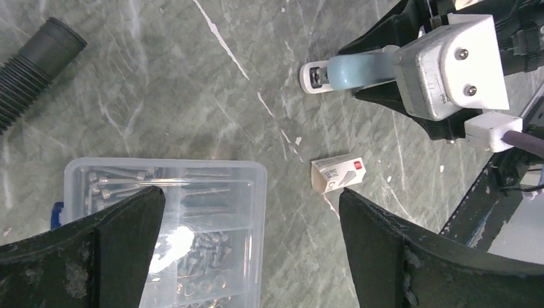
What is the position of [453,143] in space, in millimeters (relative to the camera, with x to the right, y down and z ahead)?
(255, -15, 447)

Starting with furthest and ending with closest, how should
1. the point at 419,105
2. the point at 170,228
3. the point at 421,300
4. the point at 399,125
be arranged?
the point at 399,125 → the point at 170,228 → the point at 419,105 → the point at 421,300

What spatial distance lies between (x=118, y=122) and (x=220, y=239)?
0.373 ft

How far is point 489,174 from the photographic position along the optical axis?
19.73 inches

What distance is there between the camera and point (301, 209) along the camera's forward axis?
31.7 centimetres

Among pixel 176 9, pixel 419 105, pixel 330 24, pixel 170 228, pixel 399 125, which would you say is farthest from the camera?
pixel 399 125

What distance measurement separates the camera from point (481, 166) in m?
0.488

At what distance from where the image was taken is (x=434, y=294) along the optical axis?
0.223 feet

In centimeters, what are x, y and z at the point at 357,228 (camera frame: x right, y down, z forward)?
(3.3, 2.8, 12.1)

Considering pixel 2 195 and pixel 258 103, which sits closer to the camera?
pixel 2 195

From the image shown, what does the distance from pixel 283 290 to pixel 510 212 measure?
452mm

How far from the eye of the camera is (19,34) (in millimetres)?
193

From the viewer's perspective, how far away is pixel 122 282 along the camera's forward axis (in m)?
0.105

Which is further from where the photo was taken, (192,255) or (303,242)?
(303,242)

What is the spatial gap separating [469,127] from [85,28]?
255 mm

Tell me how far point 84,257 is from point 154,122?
169 mm

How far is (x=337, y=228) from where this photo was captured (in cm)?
34.4

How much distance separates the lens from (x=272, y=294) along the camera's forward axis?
1.008 feet

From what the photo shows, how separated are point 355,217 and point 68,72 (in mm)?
206

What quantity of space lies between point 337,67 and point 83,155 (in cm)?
21.0

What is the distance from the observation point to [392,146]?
380mm

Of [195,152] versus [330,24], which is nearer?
[195,152]

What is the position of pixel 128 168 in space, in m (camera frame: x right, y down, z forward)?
(-0.093, 0.010, 0.201)
